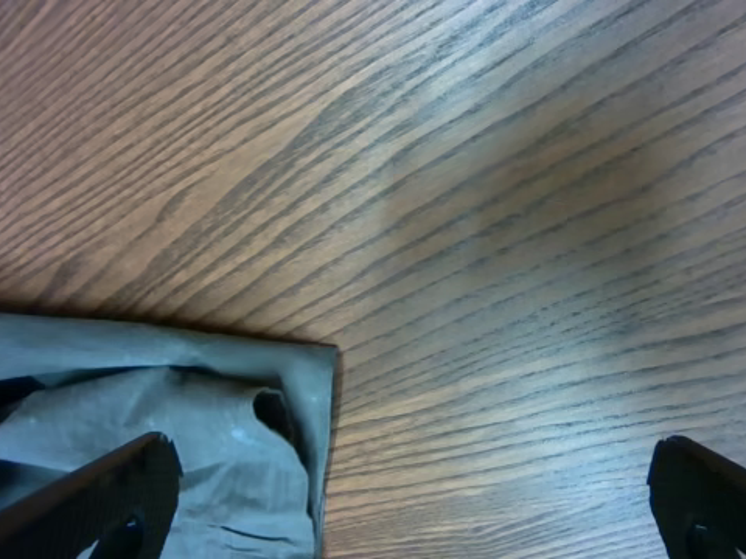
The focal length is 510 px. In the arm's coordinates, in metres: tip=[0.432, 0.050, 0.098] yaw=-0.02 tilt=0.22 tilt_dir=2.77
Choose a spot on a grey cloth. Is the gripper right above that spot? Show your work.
Grey cloth: at (140, 378)
Going straight down, the gripper lands at: (472, 277)
Gap right in the picture ≈ -0.144 m
Gap up in the picture ≈ -0.054 m
Picture right, in the arm's axes = (cos(yaw), sin(yaw)) = (cos(-0.02), sin(-0.02)) = (1.000, -0.020)
Picture up, in the arm's axes = (-sin(yaw), cos(yaw)) = (0.020, 1.000)
Move = gap right · picture right + gap up · picture up = -0.144 · (1.000, -0.020) + (-0.054) · (0.020, 1.000) = (-0.145, -0.051) m
Goal = tip + move = (0.432, 0.050) + (-0.145, -0.051) = (0.287, -0.001) m
Distance to move = √((-0.145)² + (-0.051)²) = 0.154 m
Lined up (within 0.02 m)? 0.154 ≥ 0.02, so no
